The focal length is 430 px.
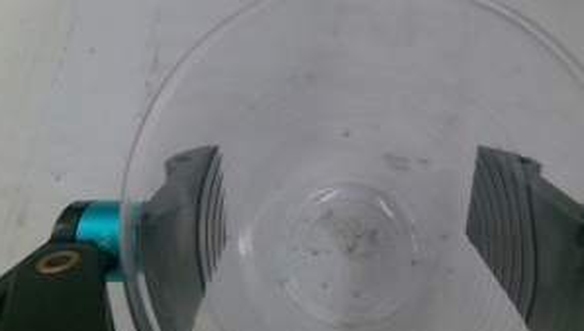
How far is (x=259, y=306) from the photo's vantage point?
130 mm

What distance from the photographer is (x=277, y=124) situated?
0.524ft

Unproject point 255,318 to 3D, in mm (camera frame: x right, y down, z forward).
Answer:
(-11, 46, 128)

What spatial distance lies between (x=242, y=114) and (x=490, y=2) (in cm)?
10.9

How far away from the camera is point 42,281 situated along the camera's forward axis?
6.6 centimetres

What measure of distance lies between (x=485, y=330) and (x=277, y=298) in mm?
62

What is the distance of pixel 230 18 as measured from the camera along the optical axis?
0.574 feet

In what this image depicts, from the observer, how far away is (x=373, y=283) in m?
0.142

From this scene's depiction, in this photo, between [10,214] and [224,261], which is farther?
[10,214]

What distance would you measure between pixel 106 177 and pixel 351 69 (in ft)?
0.331

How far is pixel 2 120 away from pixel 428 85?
0.166m

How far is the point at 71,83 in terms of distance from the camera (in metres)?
0.173

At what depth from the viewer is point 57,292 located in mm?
64

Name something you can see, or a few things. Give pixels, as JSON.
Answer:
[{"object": "single clear plastic cup", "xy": [385, 202]}]

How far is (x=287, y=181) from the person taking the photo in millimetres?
151

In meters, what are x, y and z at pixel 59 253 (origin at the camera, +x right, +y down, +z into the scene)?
(-0.039, 0.015, 0.073)
